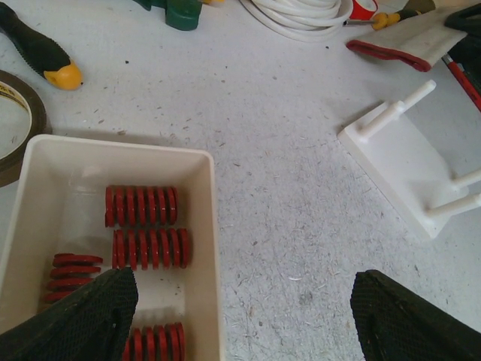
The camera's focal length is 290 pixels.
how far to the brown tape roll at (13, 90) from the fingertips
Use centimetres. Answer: 24.8
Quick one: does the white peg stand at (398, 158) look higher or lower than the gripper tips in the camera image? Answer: higher
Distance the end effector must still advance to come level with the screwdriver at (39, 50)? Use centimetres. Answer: 19.0
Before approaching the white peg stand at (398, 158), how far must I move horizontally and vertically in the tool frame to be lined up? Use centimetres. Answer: right: 19.6 / down: 6.2
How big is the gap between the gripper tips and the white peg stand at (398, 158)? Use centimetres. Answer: 35.3
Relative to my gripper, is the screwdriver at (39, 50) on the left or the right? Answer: left
